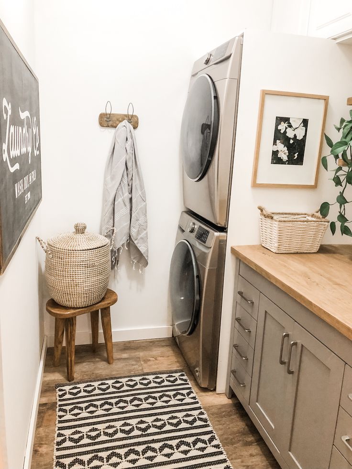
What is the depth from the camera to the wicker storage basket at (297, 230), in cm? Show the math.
Edge pixels: (259, 219), (328, 226)
Real span across the view ≈ 33.9 cm
Span in pixels = sqrt((328 - 259)^2 + (226 - 219)^2) = 69 px
Focal length ≈ 400 px
Depth = focal length * real span / span in pixels = 400 * 33.9 / 69 = 196.5 cm
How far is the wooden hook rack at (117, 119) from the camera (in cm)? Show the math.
Edge pixels: (98, 119), (138, 122)
Real span across the view ≈ 24.5 cm
Span in pixels = sqrt((138 - 98)^2 + (122 - 119)^2) = 40 px
Depth = focal length * real span / span in pixels = 400 * 24.5 / 40 = 245.0 cm
